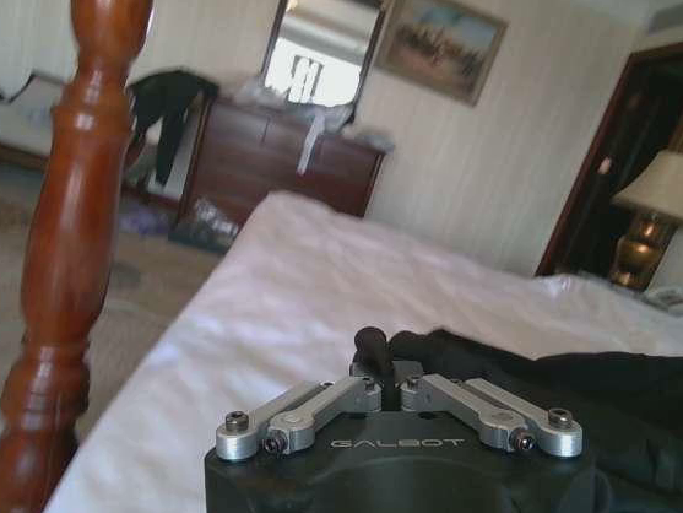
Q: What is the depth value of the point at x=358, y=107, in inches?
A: 138.6
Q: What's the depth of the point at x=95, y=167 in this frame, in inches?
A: 22.6
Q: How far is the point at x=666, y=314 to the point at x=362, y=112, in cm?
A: 247.6
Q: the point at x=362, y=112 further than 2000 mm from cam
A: Yep
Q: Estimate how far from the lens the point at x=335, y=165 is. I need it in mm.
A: 3132
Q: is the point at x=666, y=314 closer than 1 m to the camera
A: Nope
